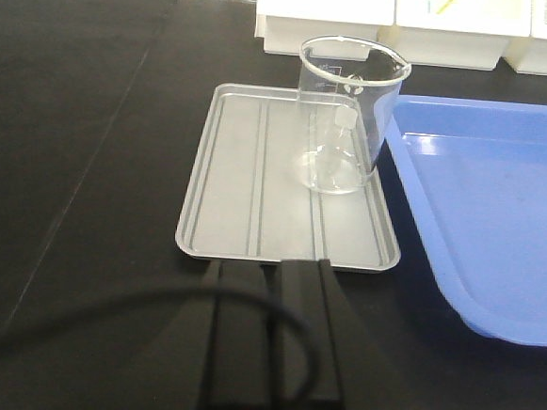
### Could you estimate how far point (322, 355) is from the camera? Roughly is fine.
76 mm

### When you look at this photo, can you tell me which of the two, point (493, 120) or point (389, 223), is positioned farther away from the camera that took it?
point (493, 120)

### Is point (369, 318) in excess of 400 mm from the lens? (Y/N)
N

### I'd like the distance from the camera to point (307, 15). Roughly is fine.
508 mm

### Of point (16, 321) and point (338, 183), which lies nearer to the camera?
point (16, 321)

